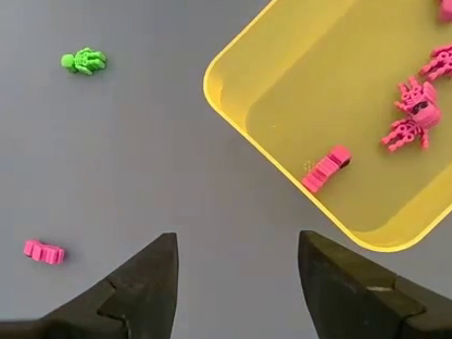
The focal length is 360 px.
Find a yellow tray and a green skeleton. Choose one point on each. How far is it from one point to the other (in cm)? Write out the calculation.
Yellow tray: at (305, 75), depth ~ 23.0 cm
Green skeleton: at (86, 62), depth ~ 27.1 cm
Gap in the image plane ~ 15.9 cm
Depth gap = 27.1 - 23.0 = 4.1 cm
Straight-line distance = sqrt(gap in the image plane**2 + depth gap**2) = sqrt(15.9**2 + 4.1**2) = 16.4 cm
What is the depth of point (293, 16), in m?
0.20
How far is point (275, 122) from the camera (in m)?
0.23
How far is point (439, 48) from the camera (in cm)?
20.2
